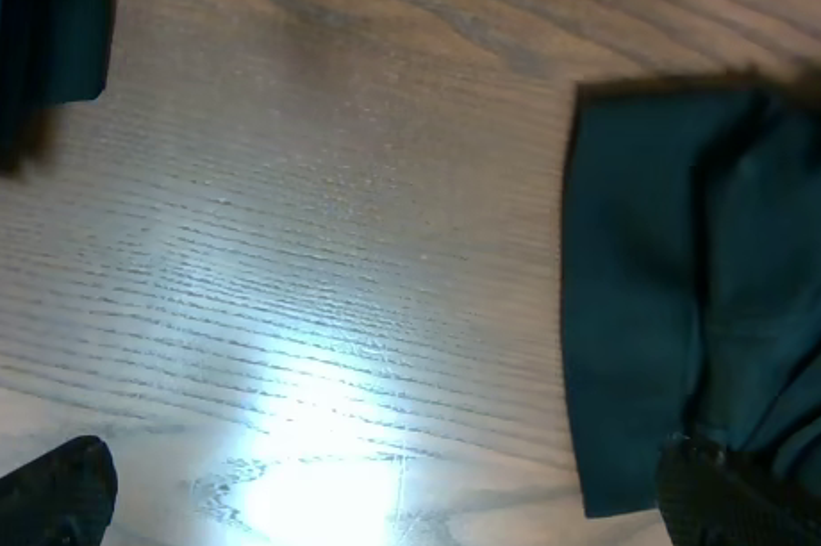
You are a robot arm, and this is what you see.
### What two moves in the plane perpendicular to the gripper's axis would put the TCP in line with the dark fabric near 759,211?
You'd move 6.5 inches to the right and 0.8 inches down.

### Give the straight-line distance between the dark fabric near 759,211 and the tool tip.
Around 9.4 inches to the dark fabric near 759,211.

